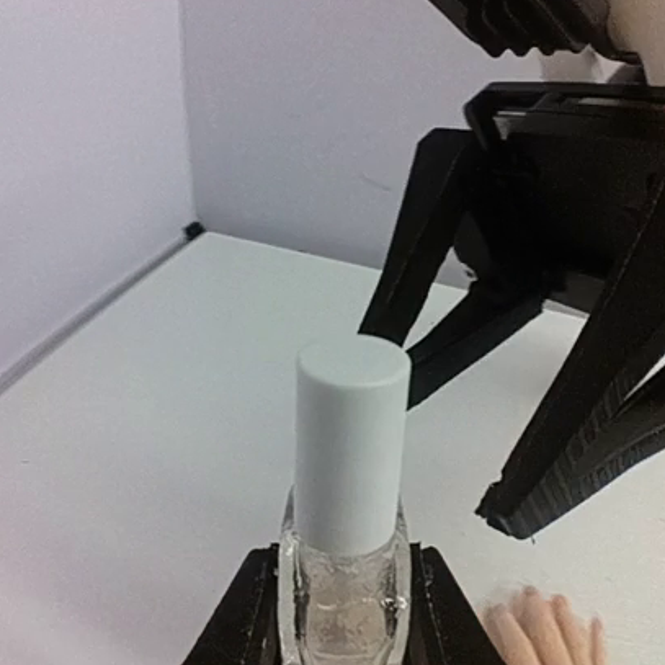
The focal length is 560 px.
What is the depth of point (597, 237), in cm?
13.8
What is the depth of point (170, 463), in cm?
46.1
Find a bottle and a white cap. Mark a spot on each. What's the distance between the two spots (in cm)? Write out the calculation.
Bottle: pixel (347, 544), depth ≈ 7.6 cm
White cap: pixel (353, 378), depth ≈ 7.2 cm
Offset across the image ≈ 2.6 cm
Depth offset = 7.6 - 7.2 = 0.4 cm
Distance = √(offset across the image² + depth offset²) = √(2.6² + 0.4²) = 2.6 cm
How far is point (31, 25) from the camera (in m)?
0.498
